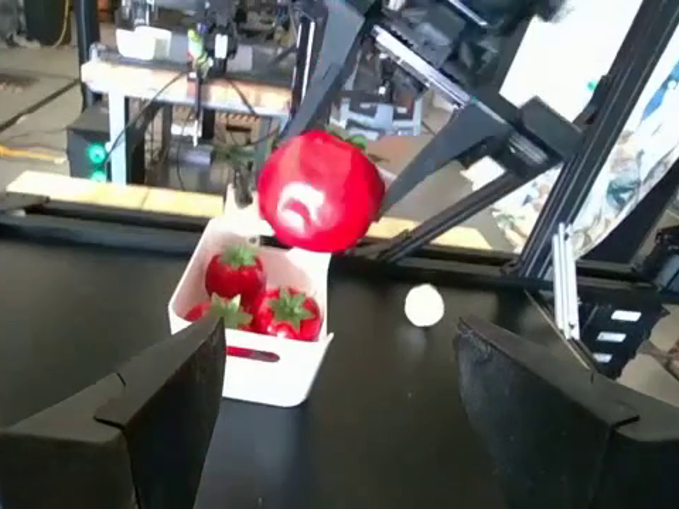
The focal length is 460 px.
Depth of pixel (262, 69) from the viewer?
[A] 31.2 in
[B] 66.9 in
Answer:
B
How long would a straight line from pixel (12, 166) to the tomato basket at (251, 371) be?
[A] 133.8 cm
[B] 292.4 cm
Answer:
B
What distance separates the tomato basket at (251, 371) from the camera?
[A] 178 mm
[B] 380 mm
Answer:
B
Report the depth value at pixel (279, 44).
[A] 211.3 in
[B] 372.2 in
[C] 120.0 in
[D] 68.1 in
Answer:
D
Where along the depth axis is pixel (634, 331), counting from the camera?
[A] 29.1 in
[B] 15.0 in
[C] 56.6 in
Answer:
A
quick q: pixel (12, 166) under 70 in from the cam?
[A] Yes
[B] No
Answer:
B
